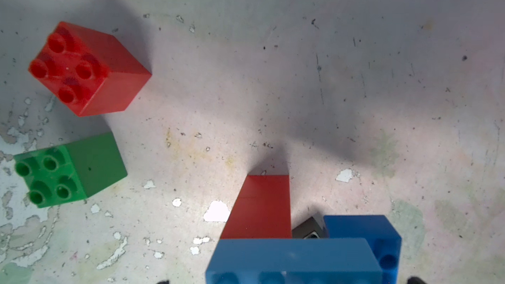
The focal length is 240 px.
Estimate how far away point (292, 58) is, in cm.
16.3
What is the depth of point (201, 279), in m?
0.201
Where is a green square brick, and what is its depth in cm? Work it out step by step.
Position in the image: (65, 173)
Edges: (64, 144), (78, 199)
Size in pixels = √((78 − 64)² + (199 − 144)²) = 57 px
Physical size ≈ 3.1 cm
Distance = focal length × physical size ÷ size in pixels = 240 × 3.1 ÷ 57 = 13.1 cm
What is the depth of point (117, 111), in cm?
16.2
